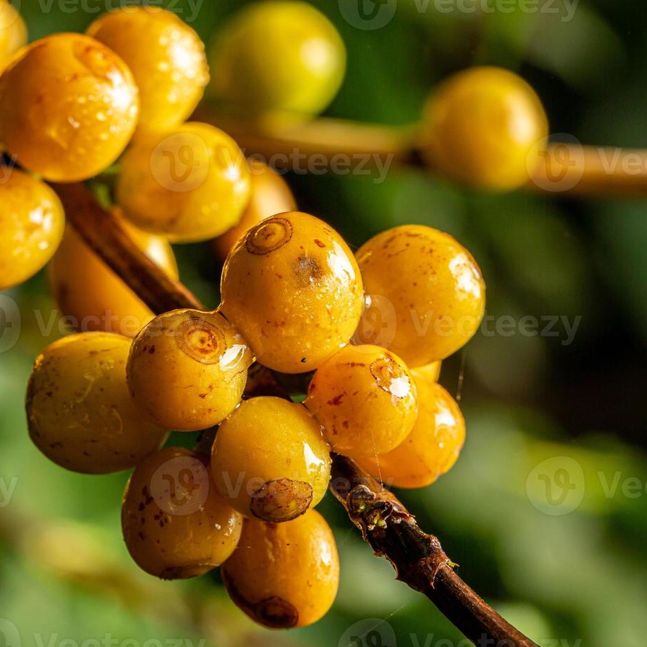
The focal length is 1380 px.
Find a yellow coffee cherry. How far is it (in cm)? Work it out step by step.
Location: (293, 291)
Endpoints: (283, 214), (301, 372)
Size in pixels = √((301 − 283)² + (372 − 214)²) = 159 px
Actual size ≈ 1.5 cm
Depth = focal length × actual size ÷ size in pixels = 1380 × 1.5 ÷ 159 = 13.0 cm
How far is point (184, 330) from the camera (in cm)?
13.2
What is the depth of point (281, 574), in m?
0.139
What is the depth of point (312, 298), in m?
0.131
